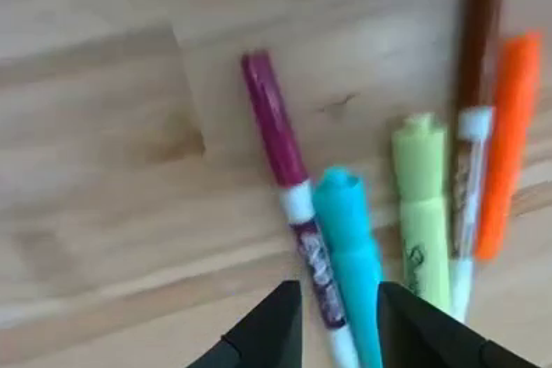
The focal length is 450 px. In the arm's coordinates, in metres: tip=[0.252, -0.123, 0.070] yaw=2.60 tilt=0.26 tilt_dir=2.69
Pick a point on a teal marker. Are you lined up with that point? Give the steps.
Teal marker: pixel (354, 279)
Where the gripper would land: (285, 218)
Gap right in the image ~ 0.026 m
Gap up in the image ~ -0.025 m
Image right, in the arm's axes = (cos(yaw), sin(yaw)) = (cos(2.60), sin(2.60)) = (-0.857, 0.516)
Image up, in the arm's axes = (-sin(yaw), cos(yaw)) = (-0.516, -0.857)
Move = gap right * image right + gap up * image up = 0.026 * (-0.857, 0.516) + (-0.025) * (-0.516, -0.857) = (-0.009, 0.035) m
Goal = tip + move = (0.252, -0.123) + (-0.009, 0.035) = (0.243, -0.088) m
Distance to move = sqrt((-0.009)**2 + 0.035**2) = 0.036 m
Lined up (within 0.02 m)? 0.036 >= 0.02, so no
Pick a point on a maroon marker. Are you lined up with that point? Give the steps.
Maroon marker: pixel (295, 230)
Where the gripper would land: (285, 218)
Gap right in the image ~ 0.004 m
Gap up in the image ~ -0.006 m
Image right, in the arm's axes = (cos(yaw), sin(yaw)) = (cos(2.60), sin(2.60)) = (-0.857, 0.516)
Image up, in the arm's axes = (-sin(yaw), cos(yaw)) = (-0.516, -0.857)
Move = gap right * image right + gap up * image up = 0.004 * (-0.857, 0.516) + (-0.006) * (-0.516, -0.857) = (0.000, 0.007) m
Goal = tip + move = (0.252, -0.123) + (0.000, 0.007) = (0.252, -0.116) m
Distance to move = sqrt(0.000**2 + 0.007**2) = 0.007 m
Lined up (within 0.02 m)? 0.007 < 0.02, so yes
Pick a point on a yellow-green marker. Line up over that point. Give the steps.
Yellow-green marker: pixel (422, 210)
Where the gripper would land: (285, 218)
Gap right in the image ~ 0.051 m
Gap up in the image ~ 0.002 m
Image right, in the arm's axes = (cos(yaw), sin(yaw)) = (cos(2.60), sin(2.60)) = (-0.857, 0.516)
Image up, in the arm's axes = (-sin(yaw), cos(yaw)) = (-0.516, -0.857)
Move = gap right * image right + gap up * image up = 0.051 * (-0.857, 0.516) + 0.002 * (-0.516, -0.857) = (-0.045, 0.025) m
Goal = tip + move = (0.252, -0.123) + (-0.045, 0.025) = (0.207, -0.098) m
Distance to move = sqrt((-0.045)**2 + 0.025**2) = 0.051 m
Lined up before moving (within 0.02 m)? 0.051 >= 0.02, so no
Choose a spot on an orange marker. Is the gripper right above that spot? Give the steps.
Orange marker: pixel (507, 136)
Where the gripper would land: (285, 218)
Gap right in the image ~ 0.087 m
Gap up in the image ~ 0.029 m
Image right, in the arm's axes = (cos(yaw), sin(yaw)) = (cos(2.60), sin(2.60)) = (-0.857, 0.516)
Image up, in the arm's axes = (-sin(yaw), cos(yaw)) = (-0.516, -0.857)
Move = gap right * image right + gap up * image up = 0.087 * (-0.857, 0.516) + 0.029 * (-0.516, -0.857) = (-0.090, 0.020) m
Goal = tip + move = (0.252, -0.123) + (-0.090, 0.020) = (0.162, -0.103) m
Distance to move = sqrt((-0.090)**2 + 0.020**2) = 0.092 m
Lined up (within 0.02 m)? 0.092 >= 0.02, so no
